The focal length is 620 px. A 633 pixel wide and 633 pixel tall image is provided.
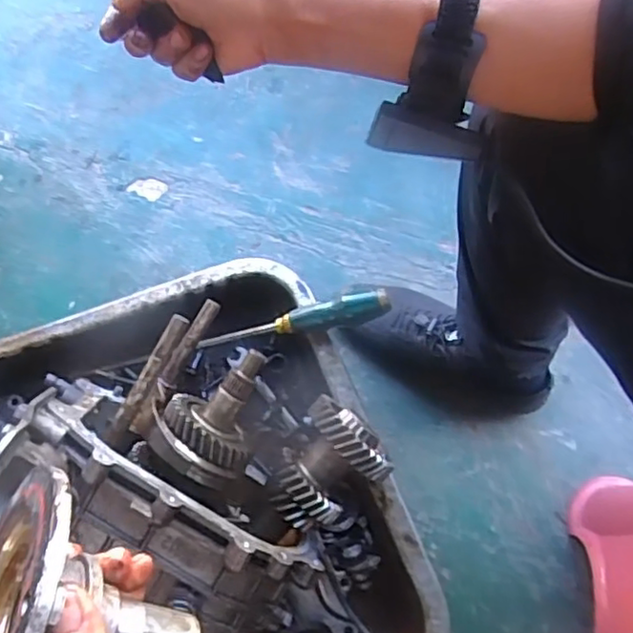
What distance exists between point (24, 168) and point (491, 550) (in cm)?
77.3

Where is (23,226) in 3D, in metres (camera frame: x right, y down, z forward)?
(-0.419, -0.129, 0.817)

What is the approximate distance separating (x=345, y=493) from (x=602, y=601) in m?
0.253

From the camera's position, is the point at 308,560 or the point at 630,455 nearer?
the point at 308,560

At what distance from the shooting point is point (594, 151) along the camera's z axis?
375 millimetres

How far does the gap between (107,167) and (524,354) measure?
599 millimetres

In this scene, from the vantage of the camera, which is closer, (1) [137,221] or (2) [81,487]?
(2) [81,487]

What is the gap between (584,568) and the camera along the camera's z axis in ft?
2.424

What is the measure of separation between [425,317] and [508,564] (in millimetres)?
269

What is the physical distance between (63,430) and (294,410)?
0.294 m

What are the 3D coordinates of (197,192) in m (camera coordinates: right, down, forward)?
(-0.176, -0.183, 0.858)

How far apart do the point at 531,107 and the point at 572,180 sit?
0.052 m

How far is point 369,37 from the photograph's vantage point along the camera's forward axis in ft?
1.173

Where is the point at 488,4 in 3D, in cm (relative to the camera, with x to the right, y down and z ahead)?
(9.4, -17.5, 33.7)

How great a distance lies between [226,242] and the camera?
0.833 metres

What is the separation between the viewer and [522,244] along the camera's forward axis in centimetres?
43.5

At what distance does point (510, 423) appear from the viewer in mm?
780

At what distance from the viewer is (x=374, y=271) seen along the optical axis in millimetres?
836

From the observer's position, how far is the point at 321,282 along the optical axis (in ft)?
2.713

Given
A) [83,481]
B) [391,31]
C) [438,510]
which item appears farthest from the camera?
[438,510]

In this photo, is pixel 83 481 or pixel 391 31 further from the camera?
pixel 83 481

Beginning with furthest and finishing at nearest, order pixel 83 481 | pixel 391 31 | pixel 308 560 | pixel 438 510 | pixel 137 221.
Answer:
pixel 137 221, pixel 438 510, pixel 308 560, pixel 83 481, pixel 391 31

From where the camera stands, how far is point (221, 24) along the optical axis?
359 millimetres
